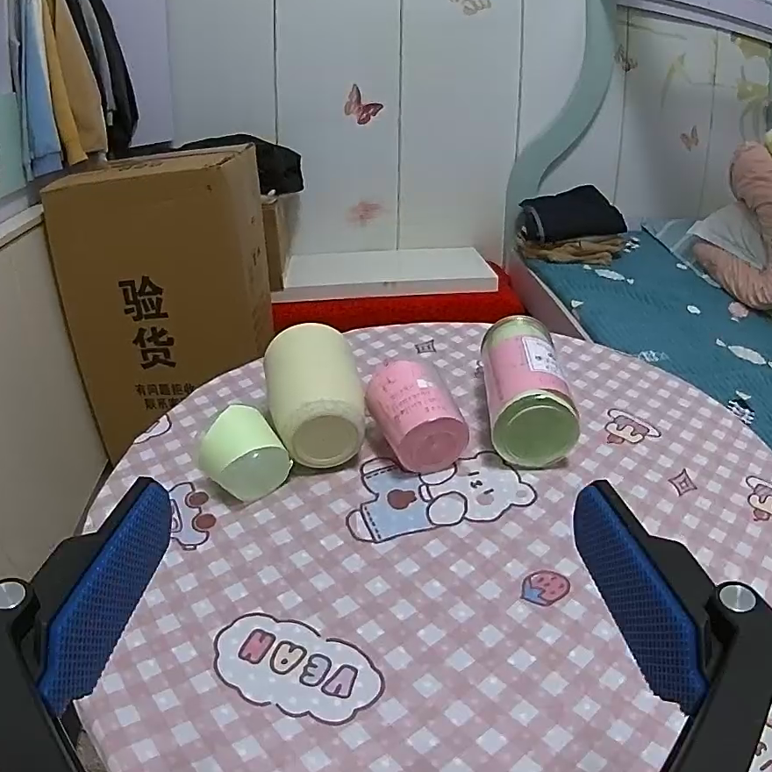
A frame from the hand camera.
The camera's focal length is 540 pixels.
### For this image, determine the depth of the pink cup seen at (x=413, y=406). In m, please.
0.385 m, roughly.

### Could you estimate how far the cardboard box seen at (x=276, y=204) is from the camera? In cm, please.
Somewhere near 144.9 cm.

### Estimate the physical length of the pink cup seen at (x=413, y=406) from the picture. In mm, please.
Roughly 92 mm at its longest.

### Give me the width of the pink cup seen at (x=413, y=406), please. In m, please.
0.057 m or so.

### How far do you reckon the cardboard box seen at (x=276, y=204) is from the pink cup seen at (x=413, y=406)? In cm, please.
Around 117.8 cm, point to point.

